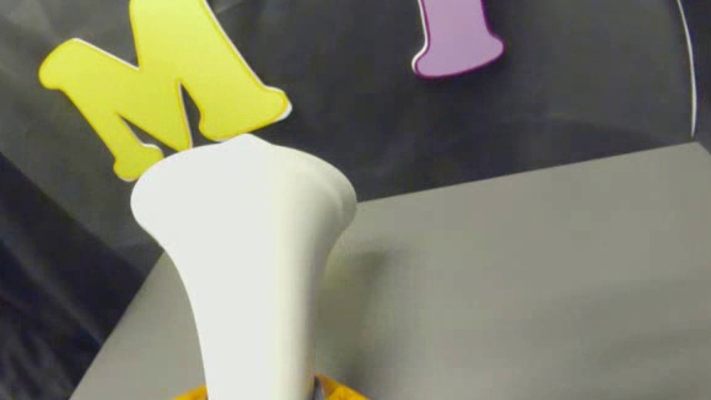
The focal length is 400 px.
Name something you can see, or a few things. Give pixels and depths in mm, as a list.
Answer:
- white garment steamer [247, 296]: 124 mm

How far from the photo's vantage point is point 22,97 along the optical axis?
49.6 centimetres

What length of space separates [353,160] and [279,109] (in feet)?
0.49

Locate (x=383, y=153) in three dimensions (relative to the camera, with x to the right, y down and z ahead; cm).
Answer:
(4.7, -8.4, 63.7)

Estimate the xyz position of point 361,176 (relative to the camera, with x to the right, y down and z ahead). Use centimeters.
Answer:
(1.1, -4.5, 65.6)

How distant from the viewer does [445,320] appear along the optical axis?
22.6 centimetres

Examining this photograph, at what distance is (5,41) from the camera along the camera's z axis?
42.9cm

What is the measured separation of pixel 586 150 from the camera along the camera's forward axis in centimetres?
61.8

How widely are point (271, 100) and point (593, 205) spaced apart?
43.4 cm

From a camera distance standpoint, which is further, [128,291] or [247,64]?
[247,64]

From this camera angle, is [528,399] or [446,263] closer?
[528,399]

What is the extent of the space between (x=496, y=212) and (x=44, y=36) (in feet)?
2.21

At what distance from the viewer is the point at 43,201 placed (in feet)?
0.84

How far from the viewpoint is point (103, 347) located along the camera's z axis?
10.96 inches

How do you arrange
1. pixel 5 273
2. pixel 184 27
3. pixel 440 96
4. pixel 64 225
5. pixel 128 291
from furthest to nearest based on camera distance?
pixel 440 96 > pixel 184 27 > pixel 128 291 > pixel 64 225 > pixel 5 273

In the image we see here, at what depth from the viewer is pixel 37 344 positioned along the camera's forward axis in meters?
0.23

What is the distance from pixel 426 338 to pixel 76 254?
28.2 centimetres

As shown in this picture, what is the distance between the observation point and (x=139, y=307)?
319 mm
